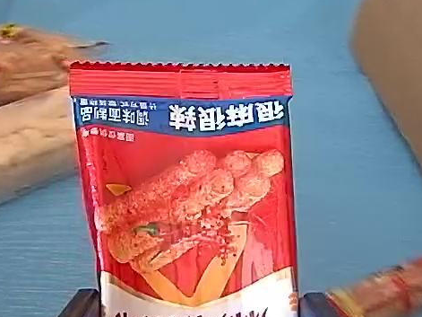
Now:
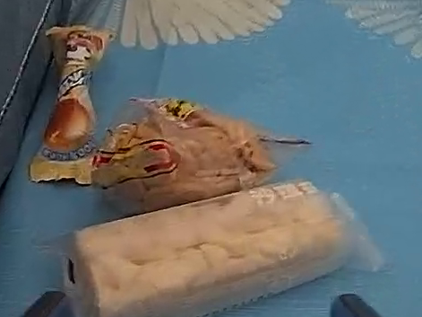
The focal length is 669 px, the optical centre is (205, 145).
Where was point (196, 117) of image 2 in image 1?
[22, 35]
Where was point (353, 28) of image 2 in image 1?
out of view
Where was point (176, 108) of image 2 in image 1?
[7, 30]
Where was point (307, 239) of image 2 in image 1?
hidden
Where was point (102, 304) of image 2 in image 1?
out of view
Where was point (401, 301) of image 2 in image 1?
hidden
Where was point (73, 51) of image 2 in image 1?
out of view
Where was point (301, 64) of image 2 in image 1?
out of view
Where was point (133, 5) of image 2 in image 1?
out of view
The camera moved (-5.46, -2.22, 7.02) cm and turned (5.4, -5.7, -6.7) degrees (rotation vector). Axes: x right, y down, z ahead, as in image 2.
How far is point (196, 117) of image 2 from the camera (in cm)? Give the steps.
Match in image 1: (22, 35)
Lens distortion: too large to triangulate
Estimated depth: about 29.5 cm
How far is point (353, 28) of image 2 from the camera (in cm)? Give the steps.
Match in image 1: out of view, so can't triangulate
Estimated depth: about 48.1 cm
